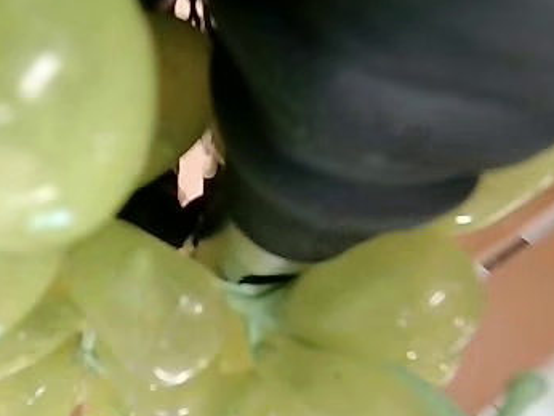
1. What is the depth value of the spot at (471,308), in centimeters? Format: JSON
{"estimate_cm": 8.9}
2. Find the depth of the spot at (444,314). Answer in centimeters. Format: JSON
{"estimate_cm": 8.7}
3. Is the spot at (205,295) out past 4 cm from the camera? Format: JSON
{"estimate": true}
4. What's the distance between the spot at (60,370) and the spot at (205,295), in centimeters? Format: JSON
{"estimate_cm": 4.7}
